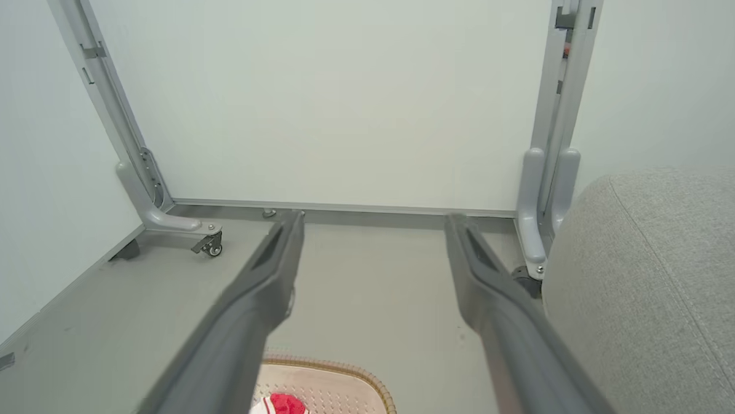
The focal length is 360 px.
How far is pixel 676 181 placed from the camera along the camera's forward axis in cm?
39.2

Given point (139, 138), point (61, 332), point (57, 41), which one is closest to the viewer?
point (57, 41)

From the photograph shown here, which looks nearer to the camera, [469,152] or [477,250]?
[477,250]

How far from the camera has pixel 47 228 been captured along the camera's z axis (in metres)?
0.668

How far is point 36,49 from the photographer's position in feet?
2.029

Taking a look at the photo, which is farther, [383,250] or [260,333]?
[383,250]

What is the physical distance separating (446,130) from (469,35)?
18.9cm

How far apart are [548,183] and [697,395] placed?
22.48 inches

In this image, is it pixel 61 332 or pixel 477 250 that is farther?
pixel 61 332

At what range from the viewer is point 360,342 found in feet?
2.159

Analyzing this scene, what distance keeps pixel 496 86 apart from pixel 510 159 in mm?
160

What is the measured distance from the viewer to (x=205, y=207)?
3.537 ft

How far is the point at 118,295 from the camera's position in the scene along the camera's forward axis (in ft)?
2.673

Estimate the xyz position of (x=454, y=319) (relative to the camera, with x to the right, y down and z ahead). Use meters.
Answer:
(0.162, 0.210, 0.679)

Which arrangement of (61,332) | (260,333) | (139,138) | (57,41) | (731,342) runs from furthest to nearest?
(139,138) → (61,332) → (57,41) → (731,342) → (260,333)

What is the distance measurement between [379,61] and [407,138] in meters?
0.172

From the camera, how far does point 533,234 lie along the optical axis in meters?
0.746

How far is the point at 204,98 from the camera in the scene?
0.817 metres

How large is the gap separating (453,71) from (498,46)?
90mm

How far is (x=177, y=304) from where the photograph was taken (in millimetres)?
777

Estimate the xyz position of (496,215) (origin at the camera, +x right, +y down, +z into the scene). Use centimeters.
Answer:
(29.9, 1.9, 83.7)

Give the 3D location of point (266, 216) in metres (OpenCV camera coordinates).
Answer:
(-0.291, 0.029, 1.031)

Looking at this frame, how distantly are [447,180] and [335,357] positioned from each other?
0.440 m
